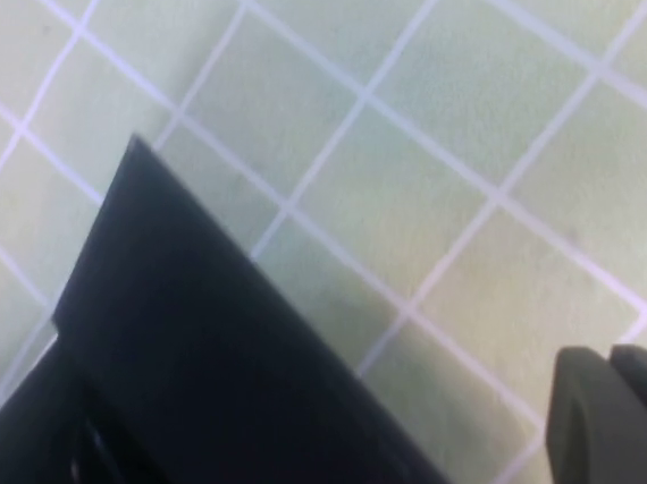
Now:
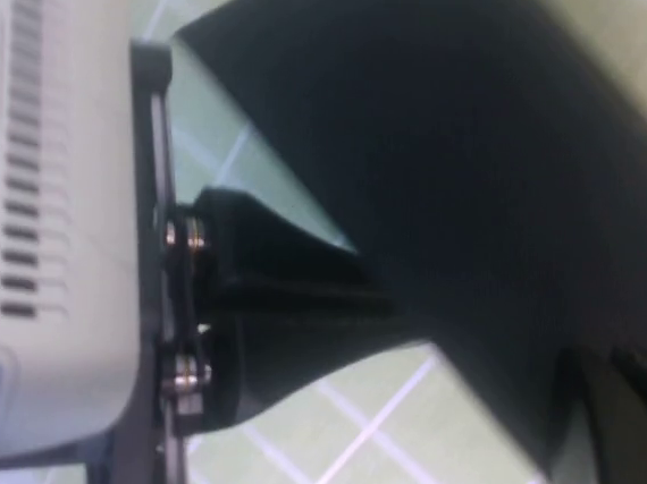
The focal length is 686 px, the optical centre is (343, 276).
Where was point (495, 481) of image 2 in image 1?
out of view
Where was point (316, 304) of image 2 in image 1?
moved
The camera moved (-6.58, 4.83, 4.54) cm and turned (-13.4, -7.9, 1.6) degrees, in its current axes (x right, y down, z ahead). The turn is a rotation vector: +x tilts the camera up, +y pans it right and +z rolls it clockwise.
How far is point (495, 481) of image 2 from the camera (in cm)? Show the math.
In image 1: out of view, so can't triangulate
Estimated depth ≈ 22.0 cm
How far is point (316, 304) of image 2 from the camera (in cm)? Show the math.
In image 1: it moved, so can't triangulate
Estimated depth ≈ 16.4 cm
